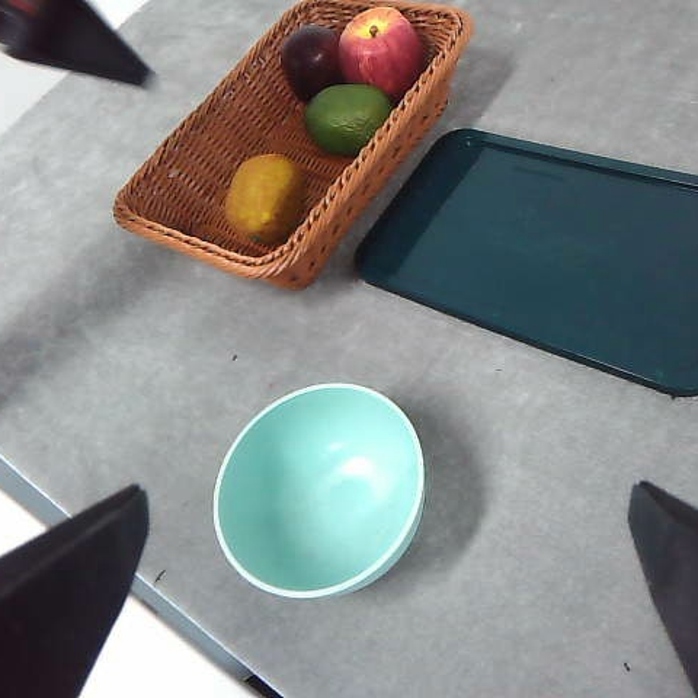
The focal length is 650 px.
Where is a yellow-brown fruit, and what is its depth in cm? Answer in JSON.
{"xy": [266, 197], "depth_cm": 50.2}
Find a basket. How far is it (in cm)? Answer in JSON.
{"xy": [189, 162], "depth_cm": 56.2}
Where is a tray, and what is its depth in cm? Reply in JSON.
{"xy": [575, 255], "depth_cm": 45.0}
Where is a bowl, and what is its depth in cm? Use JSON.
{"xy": [319, 489], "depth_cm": 41.1}
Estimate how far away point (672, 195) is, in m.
0.45
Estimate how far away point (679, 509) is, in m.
0.11
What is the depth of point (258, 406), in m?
0.46
